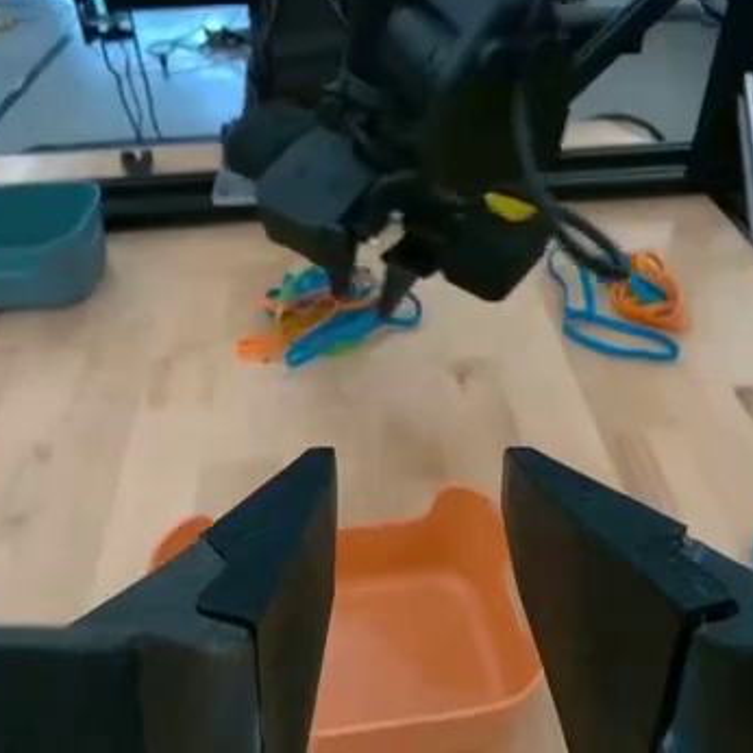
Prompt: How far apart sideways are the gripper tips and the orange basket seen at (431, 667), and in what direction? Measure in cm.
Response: right: 2.2 cm

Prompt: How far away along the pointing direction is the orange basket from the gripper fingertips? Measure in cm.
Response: 15.0 cm

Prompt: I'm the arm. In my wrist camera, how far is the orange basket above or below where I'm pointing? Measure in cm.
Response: down: 17.4 cm

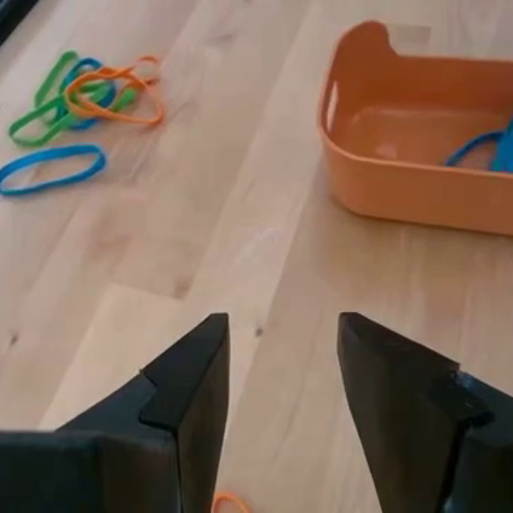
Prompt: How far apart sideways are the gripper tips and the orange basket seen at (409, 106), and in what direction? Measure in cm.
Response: right: 9.4 cm

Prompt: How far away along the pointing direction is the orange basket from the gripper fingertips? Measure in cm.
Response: 20.5 cm

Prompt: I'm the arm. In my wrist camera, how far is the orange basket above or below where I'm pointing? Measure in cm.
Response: up: 4.8 cm

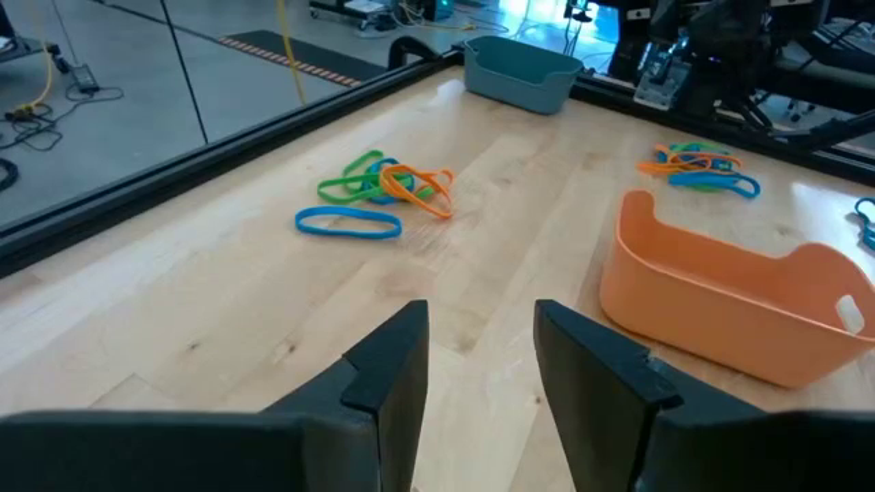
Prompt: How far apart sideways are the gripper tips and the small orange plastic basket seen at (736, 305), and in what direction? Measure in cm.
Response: right: 15.2 cm

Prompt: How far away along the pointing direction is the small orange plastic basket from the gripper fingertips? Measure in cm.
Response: 12.1 cm

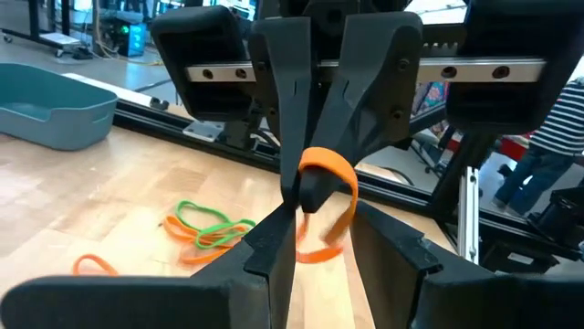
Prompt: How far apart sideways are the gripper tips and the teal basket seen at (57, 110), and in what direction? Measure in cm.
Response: left: 27.3 cm

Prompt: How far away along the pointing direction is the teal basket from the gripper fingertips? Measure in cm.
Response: 22.8 cm

